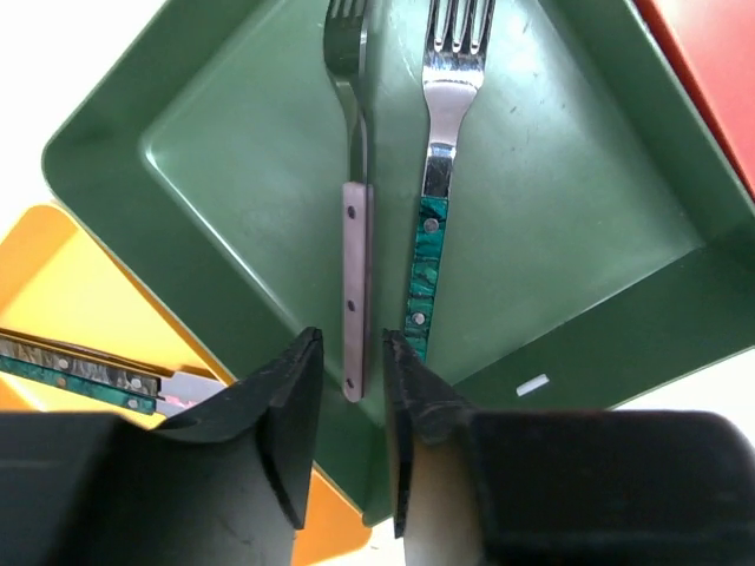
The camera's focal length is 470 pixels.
The side offset from the fingertips to the yellow tray seen at 66,291 works out to 164 millimeters left.
The straight-line distance between the gripper tips and the handle seen at 358,195 is 72 millimeters.
The TCP must translate sideways to align with the dark green tray seen at 598,270, by 109 millimeters right.
Only counting the approach direction, the fork seen at 454,56 is forward of the fingertip plane by 103 millimeters.
The along-axis distance from the fingertips to the yellow tray seen at 66,291 works out to 78 millimeters.
